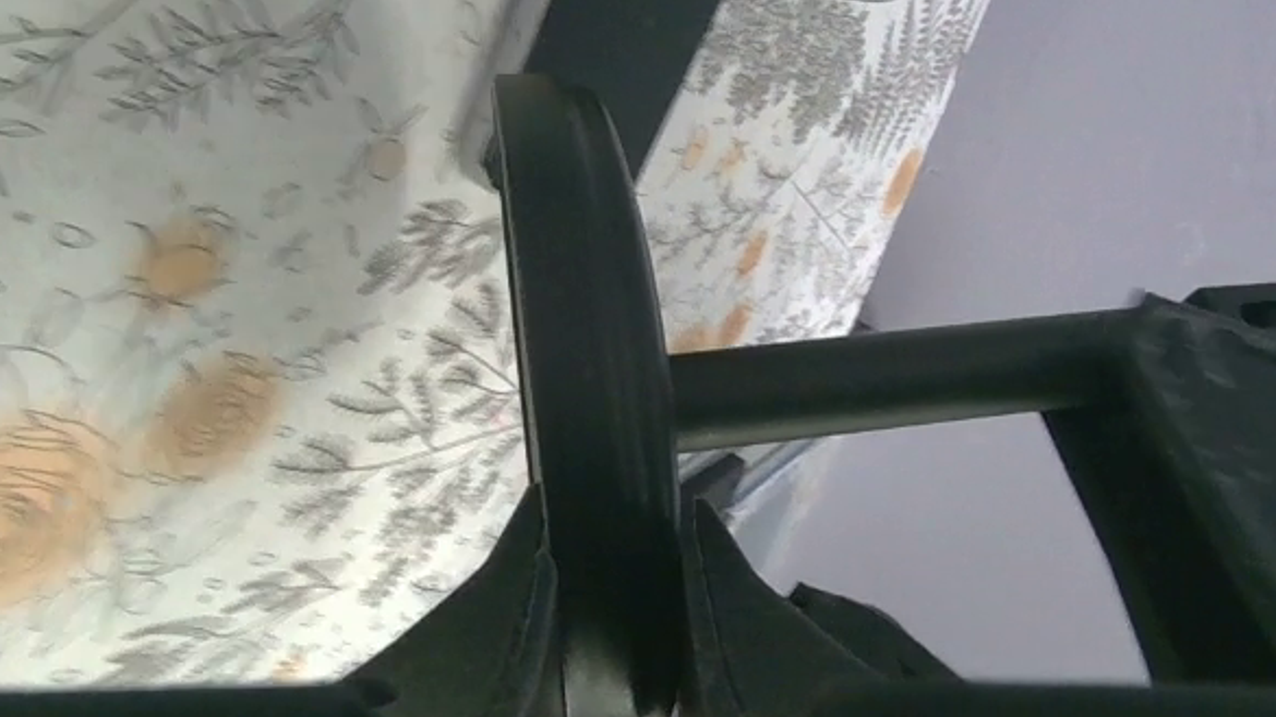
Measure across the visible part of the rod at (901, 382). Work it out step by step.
Physical span: about 1.6 cm
Edge pixels: (895, 332), (906, 425)
Span in pixels = sqrt((906 - 895)^2 + (425 - 332)^2) = 94 px
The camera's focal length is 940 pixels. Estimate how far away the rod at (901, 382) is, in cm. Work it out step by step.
Depth = focal length * physical span / span in pixels = 940 * 1.6 / 94 = 16.0 cm
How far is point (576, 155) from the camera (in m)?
0.115
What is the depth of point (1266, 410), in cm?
15.0
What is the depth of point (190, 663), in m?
0.221
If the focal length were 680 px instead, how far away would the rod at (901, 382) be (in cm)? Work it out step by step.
Depth = focal length * physical span / span in pixels = 680 * 1.6 / 94 = 11.6 cm
